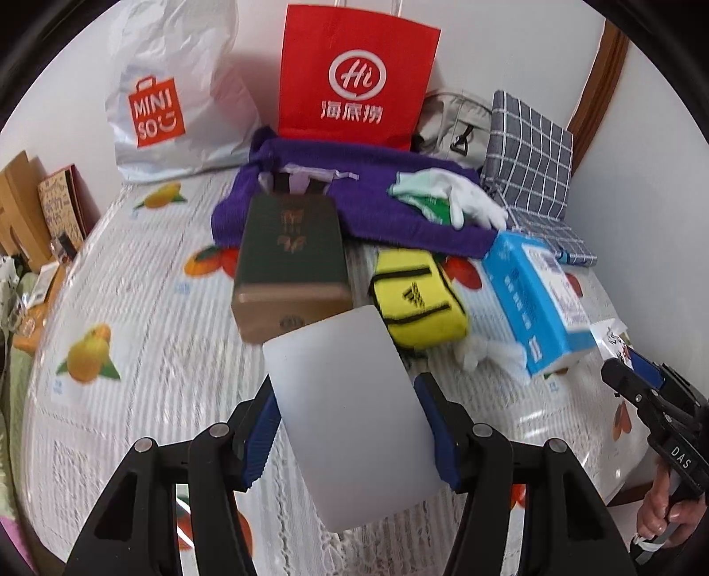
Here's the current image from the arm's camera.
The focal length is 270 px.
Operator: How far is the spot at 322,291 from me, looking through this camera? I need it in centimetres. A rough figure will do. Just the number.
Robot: 17
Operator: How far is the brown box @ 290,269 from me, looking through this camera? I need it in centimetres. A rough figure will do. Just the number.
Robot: 18
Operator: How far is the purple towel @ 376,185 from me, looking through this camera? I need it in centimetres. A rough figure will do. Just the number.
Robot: 37
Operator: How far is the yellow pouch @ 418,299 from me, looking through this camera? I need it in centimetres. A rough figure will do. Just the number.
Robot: 24
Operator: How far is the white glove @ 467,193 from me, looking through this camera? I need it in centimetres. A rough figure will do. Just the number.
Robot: 31
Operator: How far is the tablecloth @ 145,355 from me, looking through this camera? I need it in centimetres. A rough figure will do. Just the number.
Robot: 18
